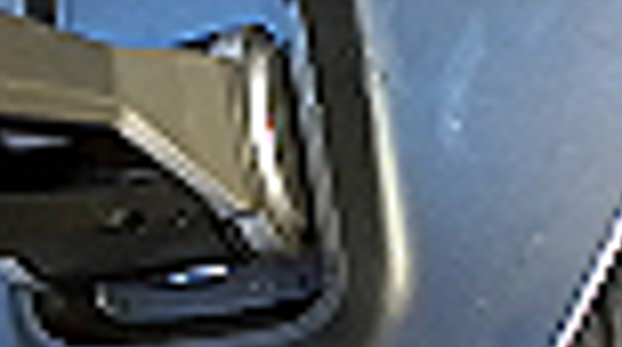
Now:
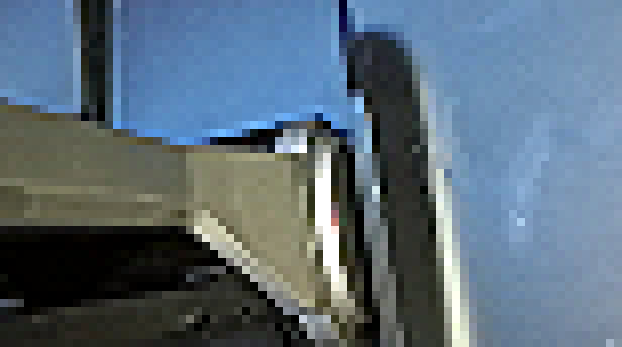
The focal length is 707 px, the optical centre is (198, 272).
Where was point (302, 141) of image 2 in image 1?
[238, 44]
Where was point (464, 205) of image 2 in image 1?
[399, 109]
